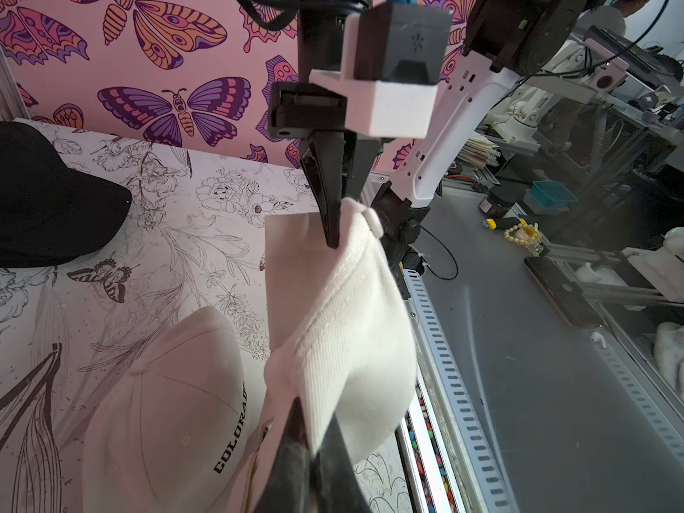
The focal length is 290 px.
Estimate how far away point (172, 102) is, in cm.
64.3
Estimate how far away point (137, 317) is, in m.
0.394
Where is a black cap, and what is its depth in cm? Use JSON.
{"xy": [9, 209], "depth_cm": 36.3}
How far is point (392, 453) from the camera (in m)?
0.363
